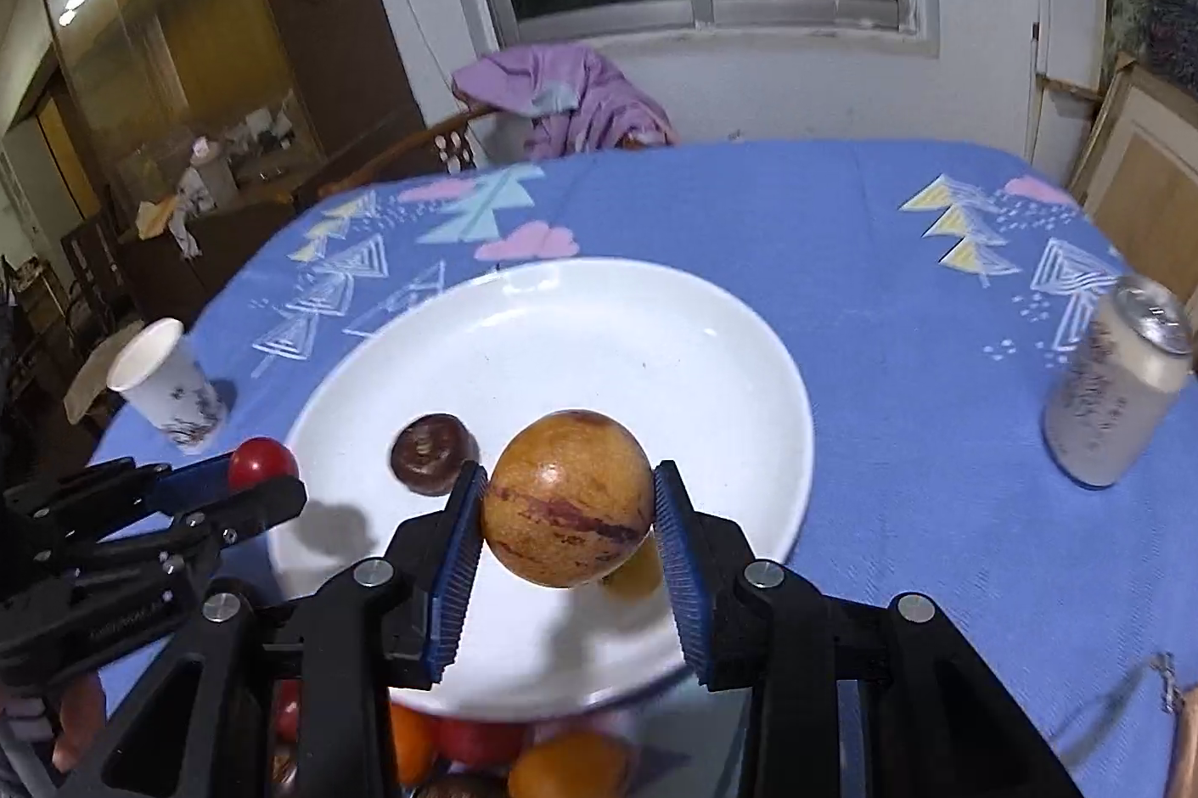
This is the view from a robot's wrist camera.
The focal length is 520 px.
[request] Pulling the red tomato seen at 263,459 to centre it in the picture: is the leading edge its left or right side?
[reply] right
[request] To look directly at the red tomato seen at 263,459, should a person sharing the camera's viewpoint turn right or left?
[reply] left
